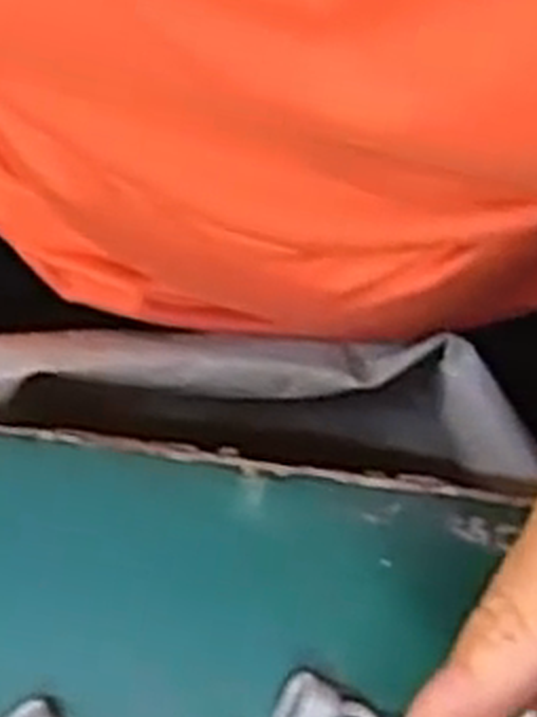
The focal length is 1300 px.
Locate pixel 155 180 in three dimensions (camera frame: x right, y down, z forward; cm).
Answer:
(-2.7, -4.2, 30.4)

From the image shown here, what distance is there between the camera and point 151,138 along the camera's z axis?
0.922 feet

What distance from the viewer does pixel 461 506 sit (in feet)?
1.032

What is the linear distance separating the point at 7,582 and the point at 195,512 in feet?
0.154

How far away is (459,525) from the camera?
1.033 feet

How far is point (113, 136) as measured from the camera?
0.284 meters

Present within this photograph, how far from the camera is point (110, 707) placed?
11.91 inches

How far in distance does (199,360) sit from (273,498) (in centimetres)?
12.9

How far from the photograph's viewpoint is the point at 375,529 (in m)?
0.314

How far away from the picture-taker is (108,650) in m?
0.306

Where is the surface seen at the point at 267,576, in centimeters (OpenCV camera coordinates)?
(0.0, 5.0, 30.9)

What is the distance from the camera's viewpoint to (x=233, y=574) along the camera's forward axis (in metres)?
0.309

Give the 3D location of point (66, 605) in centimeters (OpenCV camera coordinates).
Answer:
(-4.7, 5.7, 30.7)

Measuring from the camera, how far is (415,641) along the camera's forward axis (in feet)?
1.014
